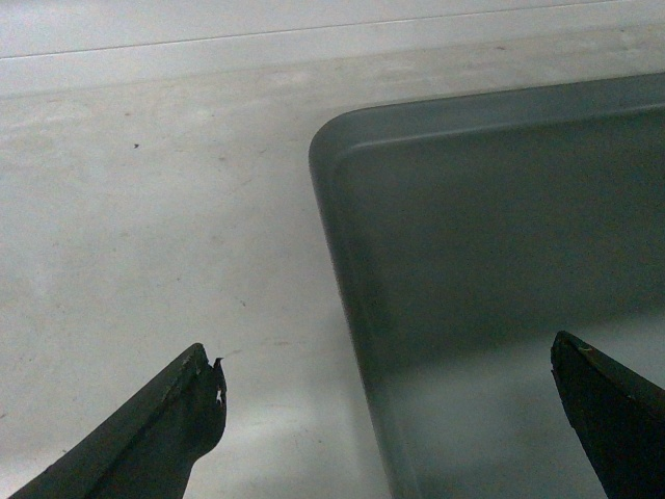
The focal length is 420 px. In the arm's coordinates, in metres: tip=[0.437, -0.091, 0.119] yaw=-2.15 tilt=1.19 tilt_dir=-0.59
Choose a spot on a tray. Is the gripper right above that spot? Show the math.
Tray: pixel (499, 240)
Where the gripper would land: (366, 409)
Error right in the picture ≈ 0.063 m
Error up in the picture ≈ 0.072 m
Picture right, in the arm's axes = (cos(yaw), sin(yaw)) = (cos(-2.15), sin(-2.15)) = (-0.547, -0.837)
Picture up, in the arm's axes = (-sin(yaw), cos(yaw)) = (0.837, -0.547)
Move = error right · picture right + error up · picture up = 0.063 · (-0.547, -0.837) + 0.072 · (0.837, -0.547) = (0.026, -0.092) m
Goal = tip + move = (0.437, -0.091) + (0.026, -0.092) = (0.463, -0.183) m
Length of the move = √(0.026² + (-0.092)²) = 0.096 m
Lined up (within 0.02 m)? 0.096 ≥ 0.02, so no
